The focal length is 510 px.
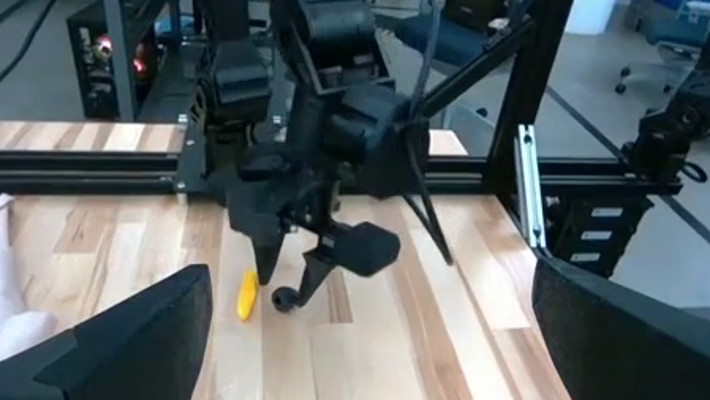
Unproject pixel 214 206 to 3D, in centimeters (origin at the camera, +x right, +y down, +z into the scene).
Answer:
(-17.3, 0.8, 61.7)

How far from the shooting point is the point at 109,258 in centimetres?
52.3

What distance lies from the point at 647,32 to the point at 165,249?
14.874 feet

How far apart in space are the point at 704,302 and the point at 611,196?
1.514m

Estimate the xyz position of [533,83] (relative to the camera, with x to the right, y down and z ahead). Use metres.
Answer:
(0.212, -0.140, 0.624)

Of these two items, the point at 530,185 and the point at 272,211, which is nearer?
the point at 272,211

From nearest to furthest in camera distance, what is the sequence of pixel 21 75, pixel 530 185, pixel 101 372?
pixel 101 372 → pixel 530 185 → pixel 21 75

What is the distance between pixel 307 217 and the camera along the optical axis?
0.431 meters

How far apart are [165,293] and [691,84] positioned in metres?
0.776

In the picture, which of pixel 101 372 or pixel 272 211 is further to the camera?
pixel 272 211

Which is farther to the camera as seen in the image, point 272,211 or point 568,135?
point 568,135

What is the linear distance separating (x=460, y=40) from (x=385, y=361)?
2072 mm

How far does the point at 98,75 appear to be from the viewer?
2.252 metres

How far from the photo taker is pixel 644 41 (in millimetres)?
4527

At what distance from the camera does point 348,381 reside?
17.34 inches

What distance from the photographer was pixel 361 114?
14.76 inches

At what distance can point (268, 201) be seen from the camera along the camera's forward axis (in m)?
0.402

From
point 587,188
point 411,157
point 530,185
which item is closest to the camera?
point 411,157

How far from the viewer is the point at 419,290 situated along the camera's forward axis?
0.544m

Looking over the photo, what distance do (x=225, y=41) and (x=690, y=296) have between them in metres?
2.006

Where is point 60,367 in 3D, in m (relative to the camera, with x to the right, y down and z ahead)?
(-0.036, 0.021, 0.061)

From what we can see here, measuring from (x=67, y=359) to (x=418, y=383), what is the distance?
1.378 ft

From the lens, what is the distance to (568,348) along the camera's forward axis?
0.096 metres
